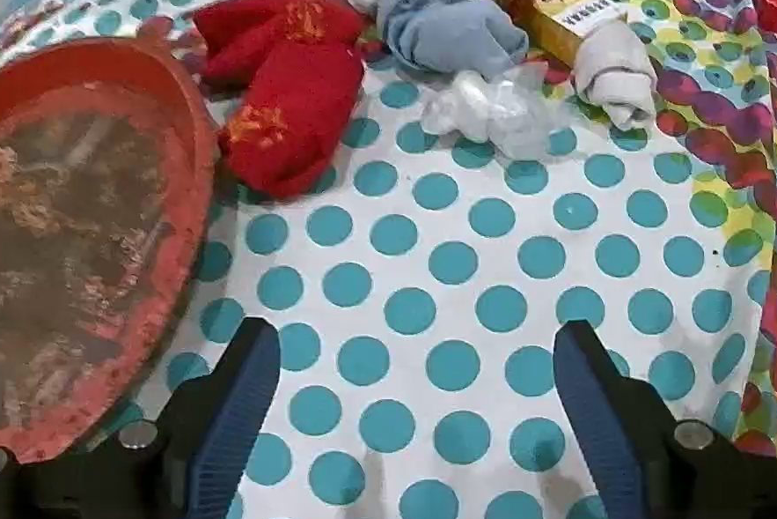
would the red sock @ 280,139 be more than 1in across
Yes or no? Yes.
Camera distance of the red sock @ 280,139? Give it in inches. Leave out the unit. 10.4
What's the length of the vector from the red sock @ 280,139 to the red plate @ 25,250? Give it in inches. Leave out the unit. 7.5
